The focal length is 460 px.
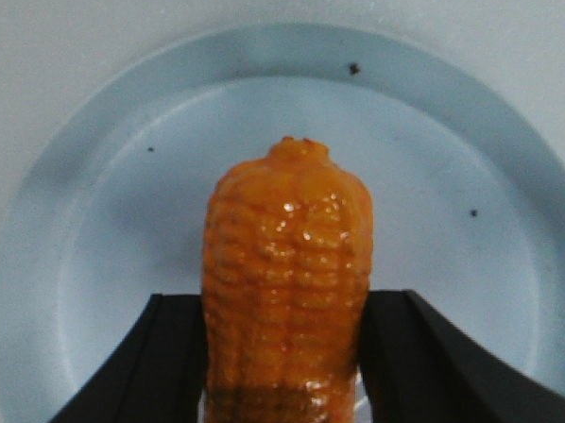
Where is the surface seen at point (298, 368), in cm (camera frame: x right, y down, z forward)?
(0.3, 3.4, 10.2)

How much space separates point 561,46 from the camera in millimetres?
153

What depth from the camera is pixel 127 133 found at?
0.513 ft

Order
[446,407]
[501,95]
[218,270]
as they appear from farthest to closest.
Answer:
[501,95]
[218,270]
[446,407]

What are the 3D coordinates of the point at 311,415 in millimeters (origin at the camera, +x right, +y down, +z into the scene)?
(6, 44, 103)

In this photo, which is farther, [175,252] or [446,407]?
[175,252]

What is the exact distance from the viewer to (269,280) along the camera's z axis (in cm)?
10.0

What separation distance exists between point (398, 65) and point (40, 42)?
121 millimetres

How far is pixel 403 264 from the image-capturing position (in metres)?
0.159

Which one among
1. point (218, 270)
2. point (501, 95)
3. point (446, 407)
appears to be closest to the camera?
point (446, 407)

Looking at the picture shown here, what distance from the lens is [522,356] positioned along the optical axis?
0.159m

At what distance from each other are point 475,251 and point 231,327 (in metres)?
0.094

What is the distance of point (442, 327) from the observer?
0.095 m

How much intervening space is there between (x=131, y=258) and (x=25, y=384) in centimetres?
5.9

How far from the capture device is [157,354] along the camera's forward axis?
0.297 ft

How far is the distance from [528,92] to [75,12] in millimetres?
154

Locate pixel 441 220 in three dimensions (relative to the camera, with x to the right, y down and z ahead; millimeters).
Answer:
(53, 3, 157)

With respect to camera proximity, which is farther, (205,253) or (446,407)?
(205,253)

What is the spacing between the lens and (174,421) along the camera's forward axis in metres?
0.077

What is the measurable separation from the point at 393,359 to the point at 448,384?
0.011 metres

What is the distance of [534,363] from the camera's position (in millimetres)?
160

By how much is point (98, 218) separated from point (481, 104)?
0.132m

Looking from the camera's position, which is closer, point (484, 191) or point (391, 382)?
point (391, 382)
